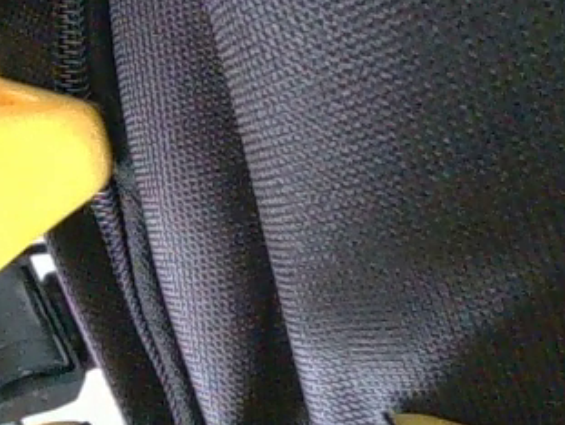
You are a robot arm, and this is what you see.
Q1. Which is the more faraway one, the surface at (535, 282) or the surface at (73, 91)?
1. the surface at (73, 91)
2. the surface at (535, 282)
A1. 1

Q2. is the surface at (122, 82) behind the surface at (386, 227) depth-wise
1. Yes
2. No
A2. 1

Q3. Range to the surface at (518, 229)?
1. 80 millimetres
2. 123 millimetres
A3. 1

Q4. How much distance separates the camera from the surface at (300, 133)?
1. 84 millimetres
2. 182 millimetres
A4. 1

